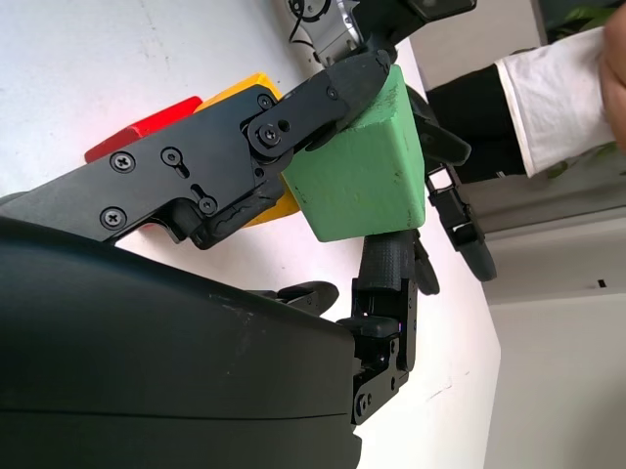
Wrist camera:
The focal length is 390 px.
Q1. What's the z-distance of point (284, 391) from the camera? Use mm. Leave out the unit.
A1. 76

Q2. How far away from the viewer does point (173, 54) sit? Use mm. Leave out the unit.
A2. 252

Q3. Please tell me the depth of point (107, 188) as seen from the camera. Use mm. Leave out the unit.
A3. 68

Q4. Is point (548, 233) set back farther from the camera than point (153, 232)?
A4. Yes

